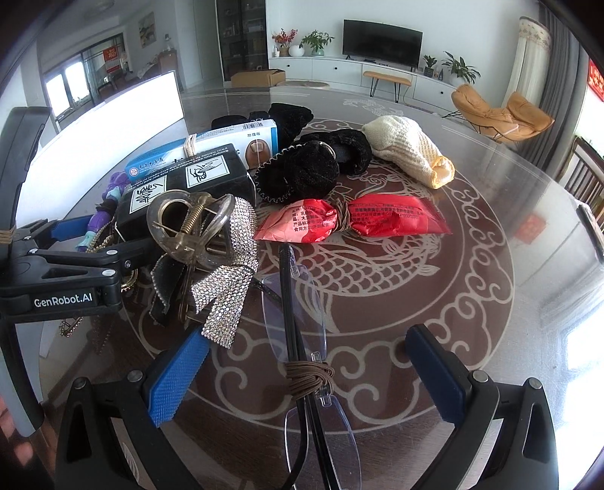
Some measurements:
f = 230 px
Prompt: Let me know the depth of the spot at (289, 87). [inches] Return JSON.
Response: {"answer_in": 15.9}

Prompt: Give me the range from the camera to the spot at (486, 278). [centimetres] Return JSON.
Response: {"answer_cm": 12.7}

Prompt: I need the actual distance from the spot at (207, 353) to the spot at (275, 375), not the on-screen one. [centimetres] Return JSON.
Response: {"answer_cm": 3.6}

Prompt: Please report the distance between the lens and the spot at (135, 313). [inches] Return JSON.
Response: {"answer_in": 4.5}

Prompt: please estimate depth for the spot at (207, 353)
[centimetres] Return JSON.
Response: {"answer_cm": 10.4}

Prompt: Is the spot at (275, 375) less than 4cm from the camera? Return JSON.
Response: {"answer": false}

